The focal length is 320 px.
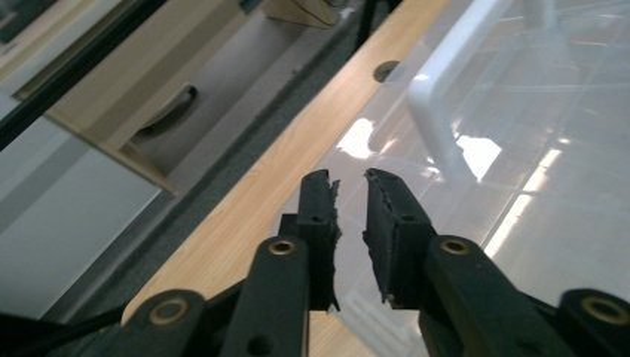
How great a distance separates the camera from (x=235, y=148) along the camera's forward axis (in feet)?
4.972

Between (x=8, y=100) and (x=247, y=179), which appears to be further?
(x=8, y=100)

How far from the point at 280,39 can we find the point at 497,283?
197.4cm

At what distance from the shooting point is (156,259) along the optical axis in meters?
1.349

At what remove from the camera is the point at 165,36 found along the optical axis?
122.8cm

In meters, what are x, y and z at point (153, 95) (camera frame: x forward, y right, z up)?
(1.291, -0.651, 0.330)

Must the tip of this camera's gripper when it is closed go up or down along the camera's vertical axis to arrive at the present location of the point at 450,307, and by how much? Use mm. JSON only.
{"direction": "down", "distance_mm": 17}

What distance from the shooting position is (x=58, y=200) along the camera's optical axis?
1.185m

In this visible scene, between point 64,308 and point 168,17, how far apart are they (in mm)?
1264

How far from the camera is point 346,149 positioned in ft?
1.513

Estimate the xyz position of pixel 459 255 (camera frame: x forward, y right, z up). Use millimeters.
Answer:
(68, 31, -16)

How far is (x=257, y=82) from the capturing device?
1.716 metres

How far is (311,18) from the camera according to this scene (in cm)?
172.9

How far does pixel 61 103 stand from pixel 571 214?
1404mm

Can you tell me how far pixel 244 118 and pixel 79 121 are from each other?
0.676 metres

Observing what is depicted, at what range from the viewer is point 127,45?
115.5cm

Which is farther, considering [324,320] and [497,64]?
[497,64]

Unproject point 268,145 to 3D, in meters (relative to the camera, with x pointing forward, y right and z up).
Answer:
(1.444, -0.212, 0.147)

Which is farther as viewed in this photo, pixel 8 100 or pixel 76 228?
pixel 76 228

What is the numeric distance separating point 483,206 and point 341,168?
183mm

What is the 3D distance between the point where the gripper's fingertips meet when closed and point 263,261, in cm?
5.1

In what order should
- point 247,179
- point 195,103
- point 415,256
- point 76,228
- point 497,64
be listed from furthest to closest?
point 195,103 → point 76,228 → point 247,179 → point 497,64 → point 415,256

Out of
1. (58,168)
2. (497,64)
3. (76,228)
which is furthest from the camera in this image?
(76,228)

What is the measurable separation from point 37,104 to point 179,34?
2.039 ft

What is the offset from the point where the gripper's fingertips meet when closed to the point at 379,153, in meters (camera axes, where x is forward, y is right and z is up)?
(0.322, 0.077, 0.040)

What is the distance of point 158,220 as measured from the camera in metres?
1.462

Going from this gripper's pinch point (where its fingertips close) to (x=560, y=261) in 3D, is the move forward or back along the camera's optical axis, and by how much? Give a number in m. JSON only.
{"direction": "forward", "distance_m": 0.184}
